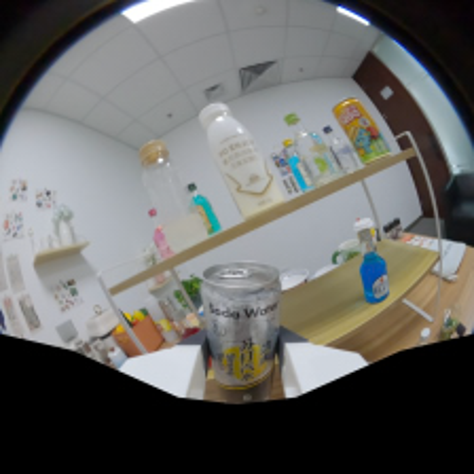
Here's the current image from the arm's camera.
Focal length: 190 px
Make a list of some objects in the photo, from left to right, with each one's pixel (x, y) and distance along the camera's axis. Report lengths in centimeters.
- orange box: [147, 331], 62.1 cm
- glass bottle with cork: [180, 225], 19.6 cm
- green plant: [191, 284], 139.6 cm
- teal liquid bottle: [202, 204], 30.0 cm
- white plastic bottle: [252, 187], 17.7 cm
- orange beverage can: [365, 134], 16.0 cm
- blue liquid bottle: [373, 269], 17.7 cm

